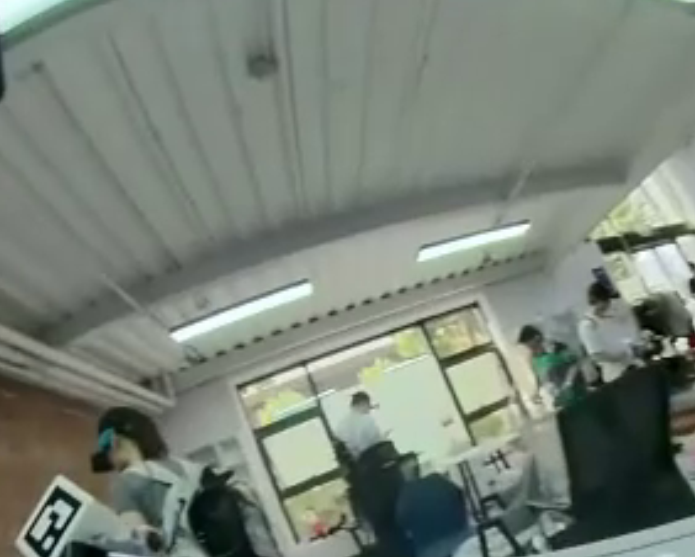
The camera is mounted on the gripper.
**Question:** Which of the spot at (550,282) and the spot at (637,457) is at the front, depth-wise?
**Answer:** the spot at (637,457)

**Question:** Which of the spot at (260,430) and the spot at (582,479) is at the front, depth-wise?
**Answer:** the spot at (582,479)

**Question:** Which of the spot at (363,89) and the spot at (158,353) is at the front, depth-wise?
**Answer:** the spot at (363,89)

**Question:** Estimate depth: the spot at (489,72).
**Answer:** 2.32 m

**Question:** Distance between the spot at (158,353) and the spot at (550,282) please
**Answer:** 4.83 m

